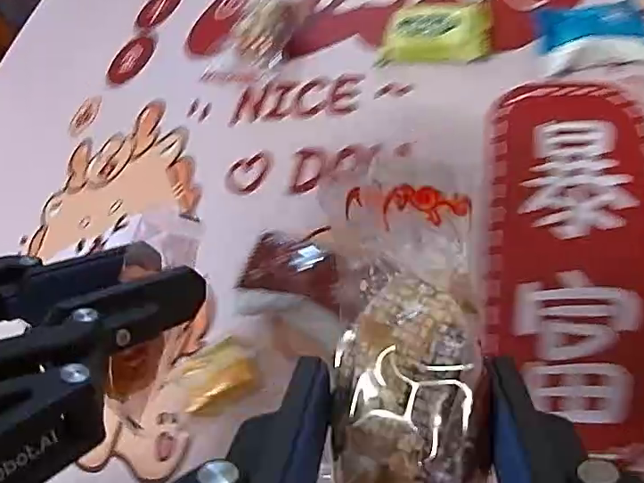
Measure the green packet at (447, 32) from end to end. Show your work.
True span ≈ 6.6 cm
Endpoints: (384, 33), (489, 32)
Span in the image = √((489 − 384)² + (33 − 32)²) = 105 px
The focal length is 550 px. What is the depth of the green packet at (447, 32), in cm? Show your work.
Distance from the camera = focal length × true span / span in the image = 550 × 6.6 / 105 = 34.6 cm
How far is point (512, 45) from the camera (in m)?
0.323
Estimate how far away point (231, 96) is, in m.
0.368
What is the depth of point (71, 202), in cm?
36.9
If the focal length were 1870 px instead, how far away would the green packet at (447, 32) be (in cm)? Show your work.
Distance from the camera = focal length × true span / span in the image = 1870 × 6.6 / 105 = 117.5 cm
